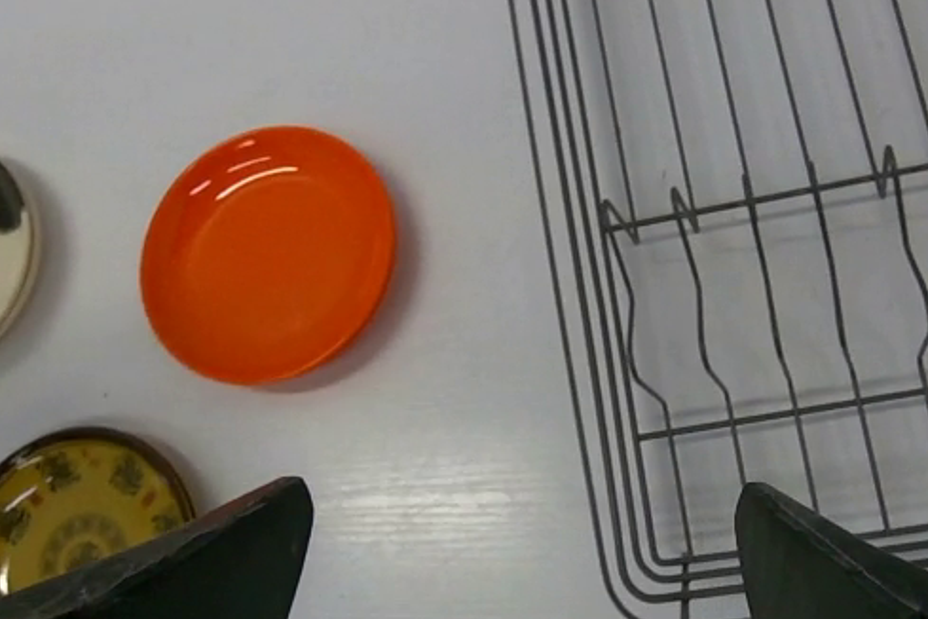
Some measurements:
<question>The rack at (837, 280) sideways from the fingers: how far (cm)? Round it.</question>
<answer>Right by 15 centimetres.</answer>
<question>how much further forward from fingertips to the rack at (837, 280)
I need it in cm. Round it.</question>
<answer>21 centimetres.</answer>
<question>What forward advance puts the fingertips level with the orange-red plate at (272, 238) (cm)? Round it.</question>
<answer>26 centimetres.</answer>
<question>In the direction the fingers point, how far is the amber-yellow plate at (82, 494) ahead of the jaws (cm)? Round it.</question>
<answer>14 centimetres.</answer>
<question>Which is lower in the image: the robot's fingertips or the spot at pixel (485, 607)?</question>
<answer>The spot at pixel (485, 607).</answer>
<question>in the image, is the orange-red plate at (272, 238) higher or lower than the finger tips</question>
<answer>Higher.</answer>
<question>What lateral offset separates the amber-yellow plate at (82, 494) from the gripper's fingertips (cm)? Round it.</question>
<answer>Left by 26 centimetres.</answer>
